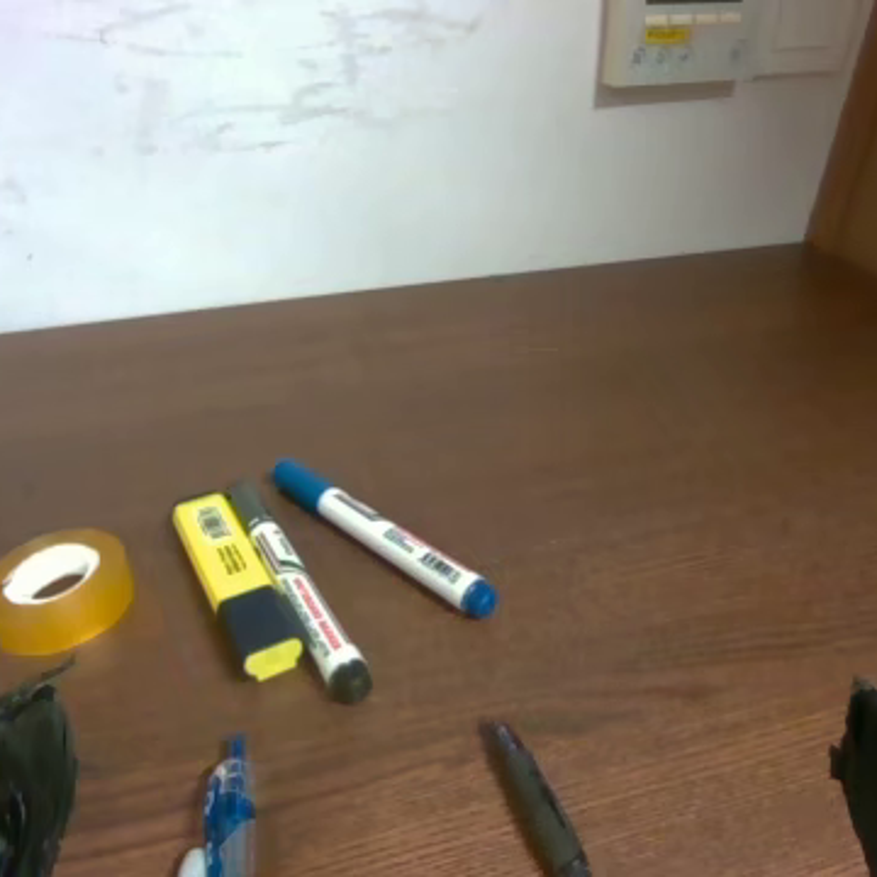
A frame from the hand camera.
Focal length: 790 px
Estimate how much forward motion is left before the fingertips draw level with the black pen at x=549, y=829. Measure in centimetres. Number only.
9.9
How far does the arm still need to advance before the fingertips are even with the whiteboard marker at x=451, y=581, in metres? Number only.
0.200
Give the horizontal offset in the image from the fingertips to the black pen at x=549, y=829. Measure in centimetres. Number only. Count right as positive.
2.6
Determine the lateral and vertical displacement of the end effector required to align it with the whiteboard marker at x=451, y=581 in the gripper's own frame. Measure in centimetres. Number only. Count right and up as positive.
-0.6, -11.8
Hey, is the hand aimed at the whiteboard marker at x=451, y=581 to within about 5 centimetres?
no
